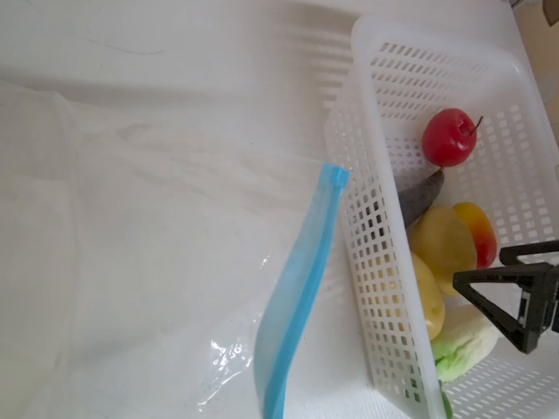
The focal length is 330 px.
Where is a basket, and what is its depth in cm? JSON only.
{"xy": [422, 71], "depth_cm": 34.4}
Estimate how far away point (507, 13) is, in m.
0.623
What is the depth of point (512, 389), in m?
0.329
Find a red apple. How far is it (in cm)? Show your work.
Pixel: (448, 141)
Edges: (427, 125), (471, 151)
Size in the image = √((471 − 427)² + (151 − 125)²) = 51 px
Actual size ≈ 5.8 cm
Distance = focal length × actual size / size in the image = 330 × 5.8 / 51 = 37.5 cm
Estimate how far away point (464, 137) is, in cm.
38.9
